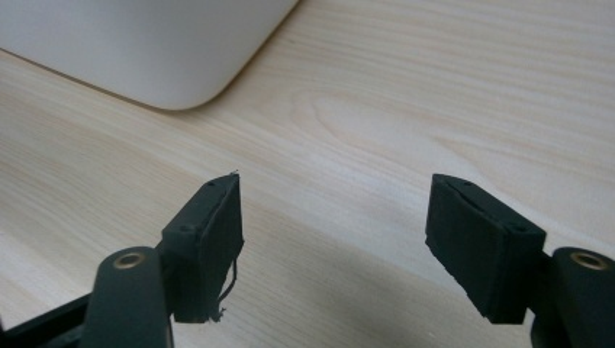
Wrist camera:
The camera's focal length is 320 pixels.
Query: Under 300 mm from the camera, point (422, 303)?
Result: Yes
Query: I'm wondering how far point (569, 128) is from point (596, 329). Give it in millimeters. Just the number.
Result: 146
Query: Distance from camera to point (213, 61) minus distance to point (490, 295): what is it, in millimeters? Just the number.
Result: 89
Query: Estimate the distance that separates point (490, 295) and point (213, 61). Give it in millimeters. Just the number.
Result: 150
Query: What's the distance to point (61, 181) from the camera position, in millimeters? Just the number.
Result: 168
